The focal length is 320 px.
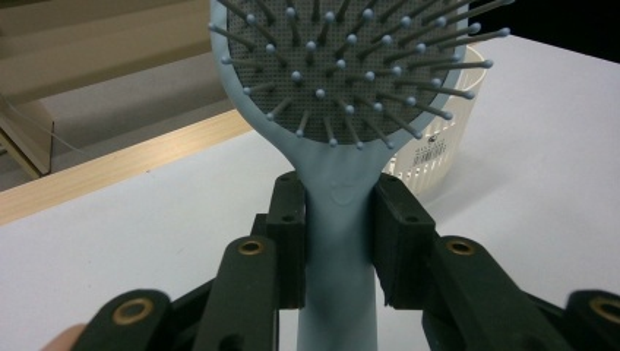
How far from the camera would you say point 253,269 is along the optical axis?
63mm

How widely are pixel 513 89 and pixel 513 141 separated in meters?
0.120

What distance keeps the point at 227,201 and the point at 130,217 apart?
0.299ft

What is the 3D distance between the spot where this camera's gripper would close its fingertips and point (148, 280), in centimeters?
20.4

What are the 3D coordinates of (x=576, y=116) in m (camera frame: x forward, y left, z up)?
(0.364, -0.308, 0.069)

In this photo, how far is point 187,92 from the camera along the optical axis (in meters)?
1.929

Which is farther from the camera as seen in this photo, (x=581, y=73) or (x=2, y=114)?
(x=2, y=114)

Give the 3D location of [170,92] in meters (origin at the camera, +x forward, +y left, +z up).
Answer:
(1.941, 0.859, 0.511)

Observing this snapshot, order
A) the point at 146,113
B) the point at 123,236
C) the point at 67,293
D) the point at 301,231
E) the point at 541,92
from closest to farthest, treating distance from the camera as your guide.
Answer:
the point at 301,231 → the point at 67,293 → the point at 123,236 → the point at 541,92 → the point at 146,113

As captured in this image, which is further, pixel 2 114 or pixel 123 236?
pixel 2 114

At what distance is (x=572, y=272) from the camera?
226 millimetres

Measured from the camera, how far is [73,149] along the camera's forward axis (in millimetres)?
1545

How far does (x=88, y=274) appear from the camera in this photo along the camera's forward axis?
0.254 meters

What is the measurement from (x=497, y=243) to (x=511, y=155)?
120 mm

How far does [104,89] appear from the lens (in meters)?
2.015

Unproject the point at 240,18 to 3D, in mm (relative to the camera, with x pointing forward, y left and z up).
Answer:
(79, 17, 39)

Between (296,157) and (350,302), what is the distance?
0.043 metres

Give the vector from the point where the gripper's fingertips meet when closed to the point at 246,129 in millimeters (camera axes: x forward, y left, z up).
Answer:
(312, 95, 70)

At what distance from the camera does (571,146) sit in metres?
0.326

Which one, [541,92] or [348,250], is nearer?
[348,250]

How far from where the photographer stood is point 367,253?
0.302 feet

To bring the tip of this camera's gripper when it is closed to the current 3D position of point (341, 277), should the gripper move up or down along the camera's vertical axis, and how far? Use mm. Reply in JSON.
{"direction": "down", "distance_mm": 21}

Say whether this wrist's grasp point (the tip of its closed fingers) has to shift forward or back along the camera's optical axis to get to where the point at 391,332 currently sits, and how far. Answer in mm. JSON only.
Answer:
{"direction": "forward", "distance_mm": 92}

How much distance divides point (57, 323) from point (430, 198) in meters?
0.309

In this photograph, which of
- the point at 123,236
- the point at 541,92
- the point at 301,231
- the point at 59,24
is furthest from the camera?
the point at 59,24

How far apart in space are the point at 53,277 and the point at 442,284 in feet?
1.012

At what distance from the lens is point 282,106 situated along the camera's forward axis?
8.0 cm
